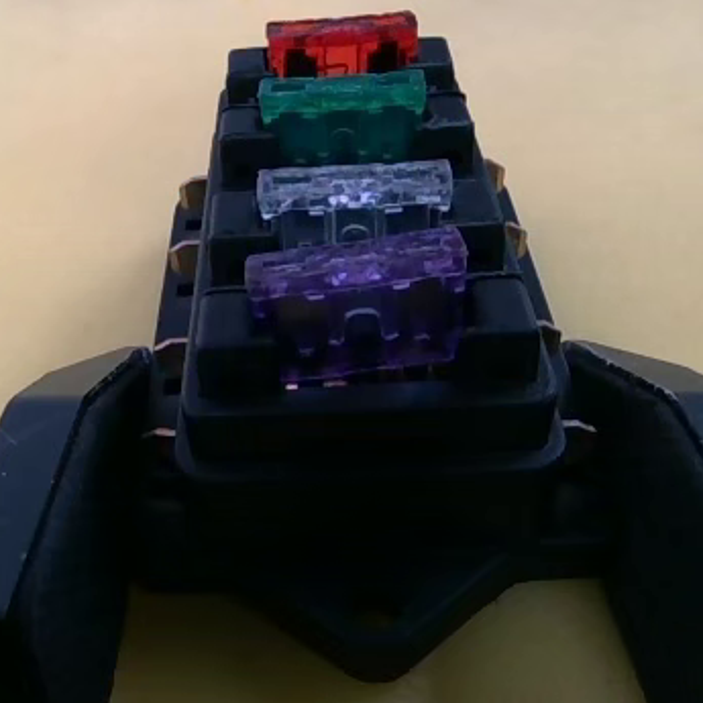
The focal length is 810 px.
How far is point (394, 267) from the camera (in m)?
0.077
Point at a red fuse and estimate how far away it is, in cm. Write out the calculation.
Pixel: (367, 43)
Edge pixels: (267, 52), (415, 39)
Size in pixels = √((415 − 267)² + (52 − 39)²) = 149 px
Actual size ≈ 2.3 cm
Depth = focal length × actual size / size in pixels = 810 × 2.3 / 149 = 12.5 cm
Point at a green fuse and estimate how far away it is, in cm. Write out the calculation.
Pixel: (341, 117)
Edge pixels: (264, 120), (421, 115)
Size in pixels = √((421 − 264)² + (120 − 115)²) = 157 px
Actual size ≈ 2.1 cm
Depth = focal length × actual size / size in pixels = 810 × 2.1 / 157 = 10.8 cm
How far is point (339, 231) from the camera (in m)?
0.090
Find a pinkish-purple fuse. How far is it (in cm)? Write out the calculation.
Pixel: (371, 304)
Edge pixels: (257, 321), (462, 291)
Size in pixels = √((462 − 257)² + (321 − 291)²) = 207 px
Actual size ≈ 2.0 cm
Depth = focal length × actual size / size in pixels = 810 × 2.0 / 207 = 7.8 cm
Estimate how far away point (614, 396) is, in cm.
8.0
